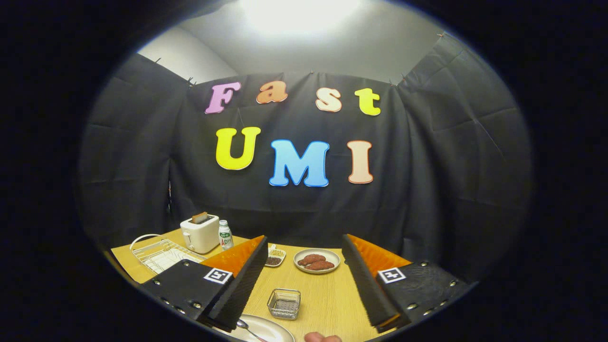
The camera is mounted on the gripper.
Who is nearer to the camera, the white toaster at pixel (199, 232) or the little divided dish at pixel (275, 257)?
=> the white toaster
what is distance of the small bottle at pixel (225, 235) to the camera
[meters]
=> 0.540 m
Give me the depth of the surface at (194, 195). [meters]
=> 0.845 m
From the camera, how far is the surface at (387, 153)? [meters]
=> 0.895 m
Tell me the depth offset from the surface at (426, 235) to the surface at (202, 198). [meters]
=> 0.215 m
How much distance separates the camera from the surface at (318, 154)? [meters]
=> 0.911 m
